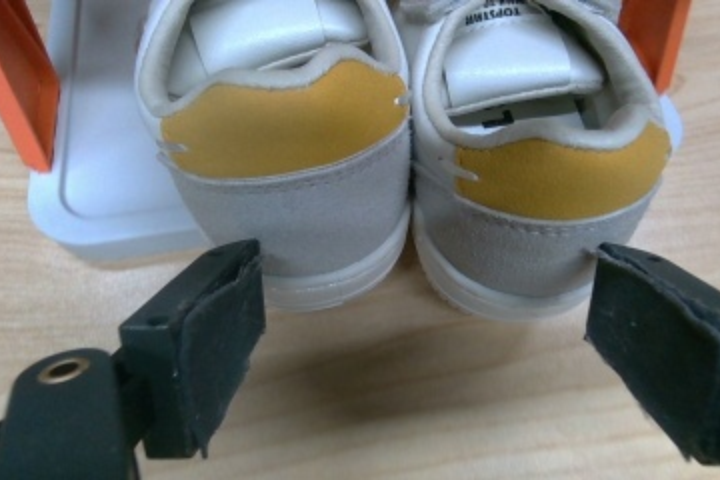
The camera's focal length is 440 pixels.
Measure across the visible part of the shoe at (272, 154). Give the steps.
Real span ≈ 4.5 cm
Edges: (161, 154), (409, 154)
Apparent span = 409 - 161 = 248 px
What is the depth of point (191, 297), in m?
0.068
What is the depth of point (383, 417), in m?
0.131
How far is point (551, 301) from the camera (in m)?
0.099
